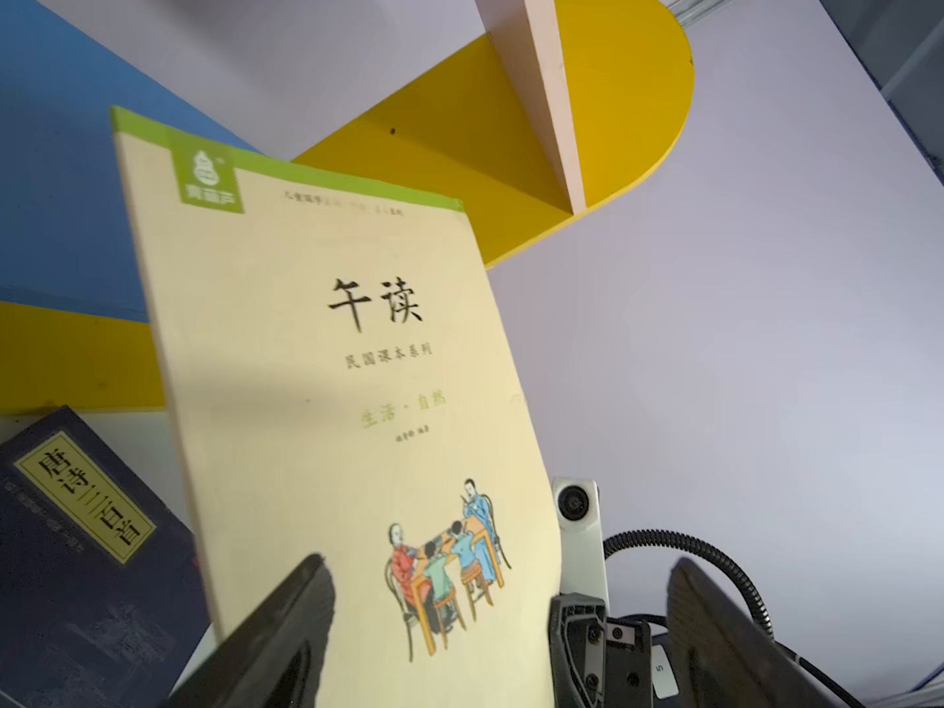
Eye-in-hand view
The cream book at (358, 450) doesn't move. Which way, right or left, does the navy book at (39, 586) need to travel in the image to reach it?
Right.
Is the navy book at (39, 586) a place that the cream book at (358, 450) reaches by moving closer to the camera or farther from the camera?
Farther.
Which vertical image direction gets the gripper lined up with the navy book at (39, 586)?
Down.
Tell me if the cream book at (358, 450) is up or down from the navy book at (39, 586) in this photo.
Up.
